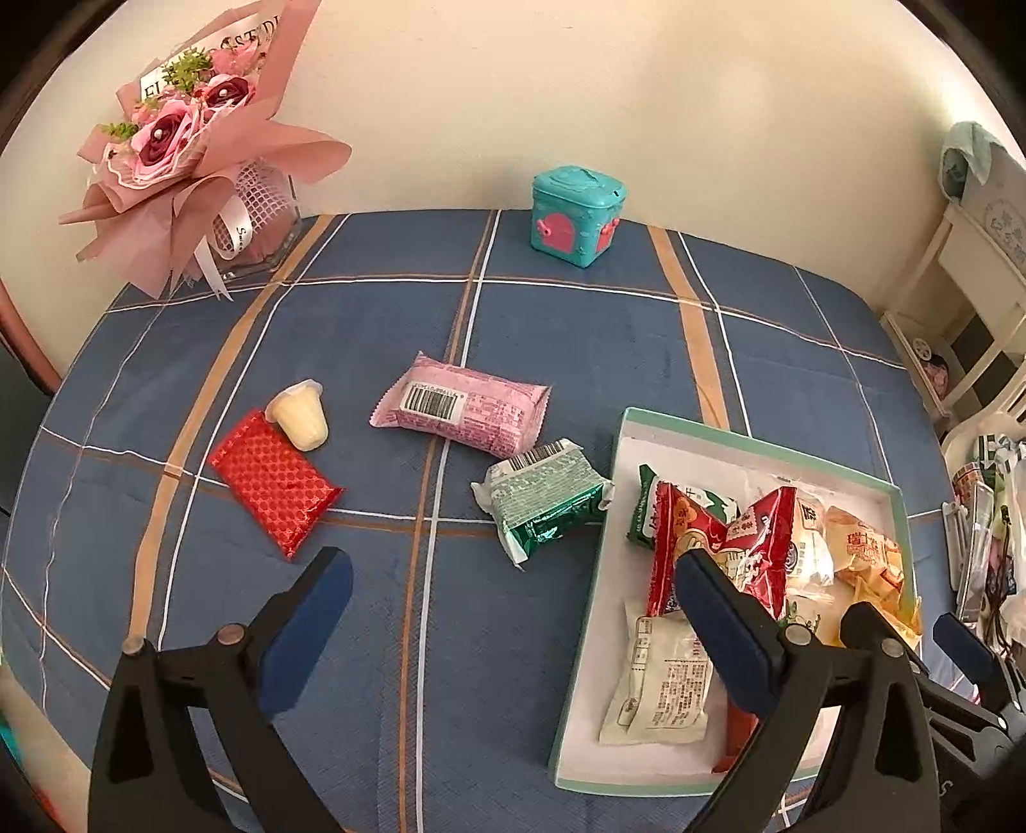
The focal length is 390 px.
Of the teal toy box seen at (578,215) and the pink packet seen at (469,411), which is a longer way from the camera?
My answer is the teal toy box.
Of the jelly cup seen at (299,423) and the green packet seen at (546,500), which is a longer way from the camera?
My answer is the jelly cup.
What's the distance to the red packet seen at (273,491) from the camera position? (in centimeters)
22.8 centimeters.
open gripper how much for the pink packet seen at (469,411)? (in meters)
0.048 meters
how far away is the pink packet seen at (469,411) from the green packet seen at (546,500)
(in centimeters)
About 7.5 centimeters.
